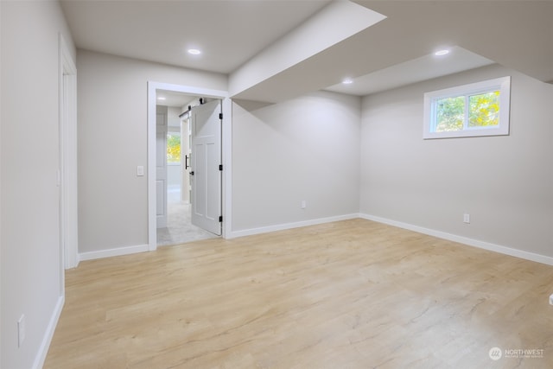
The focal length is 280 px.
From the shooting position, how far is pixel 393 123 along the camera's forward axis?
5.32m

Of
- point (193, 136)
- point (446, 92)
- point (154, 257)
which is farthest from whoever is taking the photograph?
point (193, 136)

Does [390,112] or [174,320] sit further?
[390,112]

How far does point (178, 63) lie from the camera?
12.6ft

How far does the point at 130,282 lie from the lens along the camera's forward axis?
2.88m

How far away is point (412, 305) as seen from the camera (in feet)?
7.97

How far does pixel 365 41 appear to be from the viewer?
226 centimetres

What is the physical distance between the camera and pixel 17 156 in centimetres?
136

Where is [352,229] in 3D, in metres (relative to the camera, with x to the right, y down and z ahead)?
(1.35, 0.80, 5.02)

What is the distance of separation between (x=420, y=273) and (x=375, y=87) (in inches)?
137

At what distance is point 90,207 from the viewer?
3.48 m

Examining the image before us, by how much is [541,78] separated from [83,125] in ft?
17.4

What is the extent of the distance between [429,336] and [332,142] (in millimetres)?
4088

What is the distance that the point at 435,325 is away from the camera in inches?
84.1

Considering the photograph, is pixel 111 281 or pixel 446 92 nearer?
pixel 111 281

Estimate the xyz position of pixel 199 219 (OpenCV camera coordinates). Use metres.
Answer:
(-1.42, 0.65, 5.17)

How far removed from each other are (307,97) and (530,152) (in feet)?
11.0

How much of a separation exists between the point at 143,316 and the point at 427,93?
5.05 meters

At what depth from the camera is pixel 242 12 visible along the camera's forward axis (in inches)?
99.7

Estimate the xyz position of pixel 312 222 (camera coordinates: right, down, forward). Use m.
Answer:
(0.68, 0.73, 5.37)

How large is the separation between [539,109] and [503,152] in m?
0.63

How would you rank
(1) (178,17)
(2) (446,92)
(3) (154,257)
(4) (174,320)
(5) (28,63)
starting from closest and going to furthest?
1. (5) (28,63)
2. (4) (174,320)
3. (1) (178,17)
4. (3) (154,257)
5. (2) (446,92)

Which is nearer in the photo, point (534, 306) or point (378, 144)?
point (534, 306)
